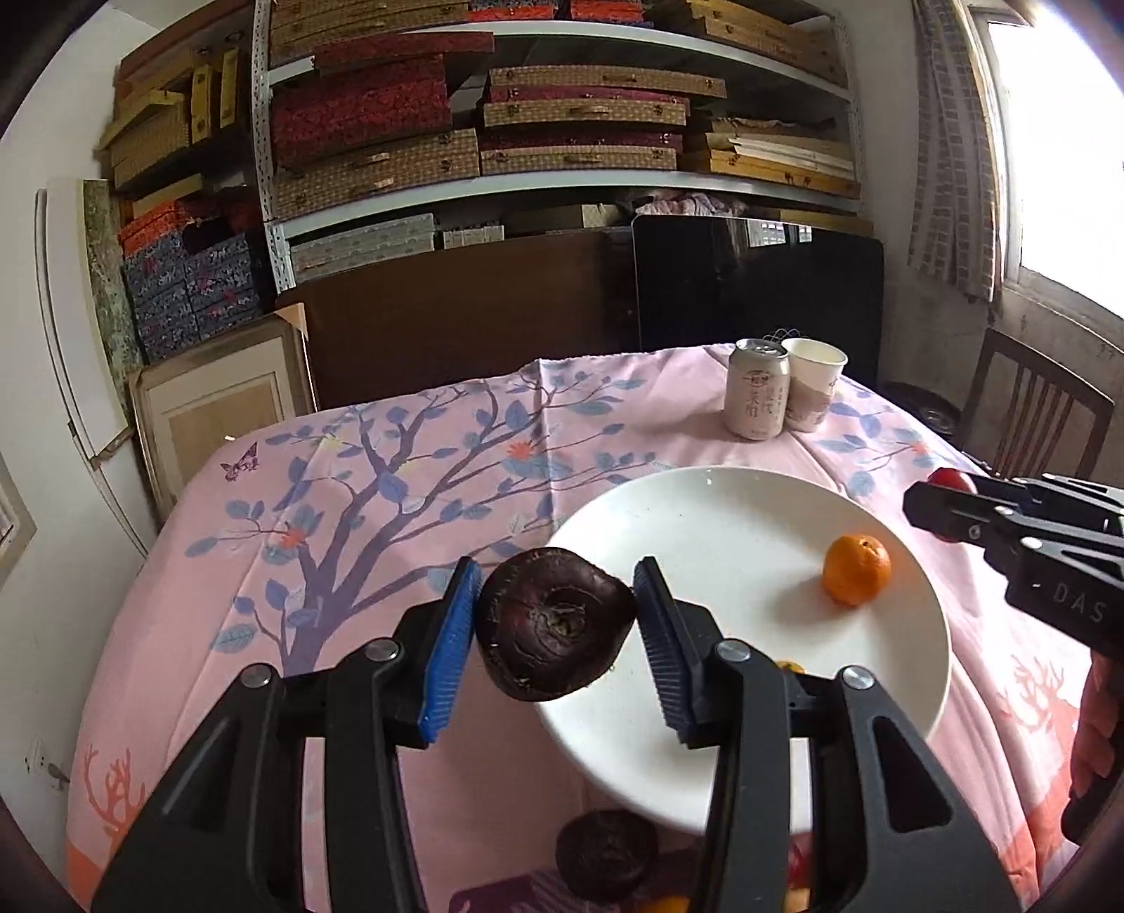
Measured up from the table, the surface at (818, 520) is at 1.9 cm.
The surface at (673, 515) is 1.6 cm above the table.
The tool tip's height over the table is 11.8 cm.
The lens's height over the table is 22.0 cm.
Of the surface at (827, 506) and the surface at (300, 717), the surface at (300, 717) is higher.
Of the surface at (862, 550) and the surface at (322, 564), the surface at (322, 564) is lower.
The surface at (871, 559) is 4.5 cm above the table.
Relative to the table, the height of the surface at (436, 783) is 0.0 cm.
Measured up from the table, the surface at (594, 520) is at 2.9 cm.
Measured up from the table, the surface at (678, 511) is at 1.7 cm.
